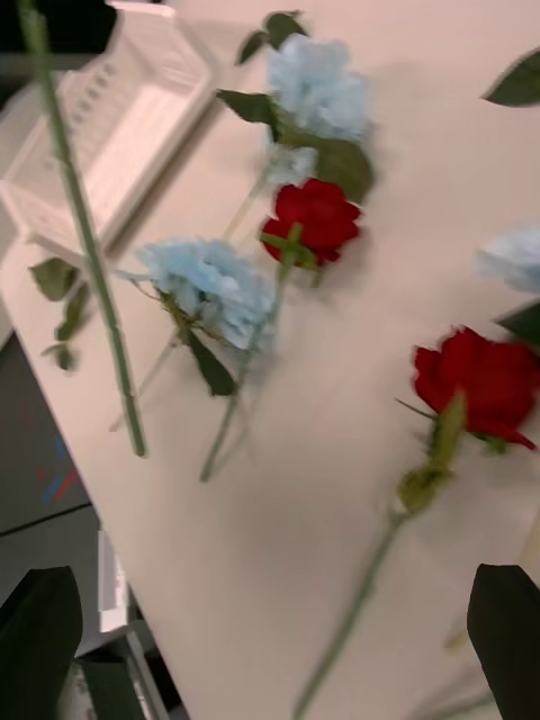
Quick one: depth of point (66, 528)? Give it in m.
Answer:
1.765 m
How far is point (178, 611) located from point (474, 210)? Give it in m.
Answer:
0.452 m
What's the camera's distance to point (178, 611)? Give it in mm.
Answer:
419 mm
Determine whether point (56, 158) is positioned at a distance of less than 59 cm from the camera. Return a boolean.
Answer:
false
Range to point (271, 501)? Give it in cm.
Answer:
39.7 cm
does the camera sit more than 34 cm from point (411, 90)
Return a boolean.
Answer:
true
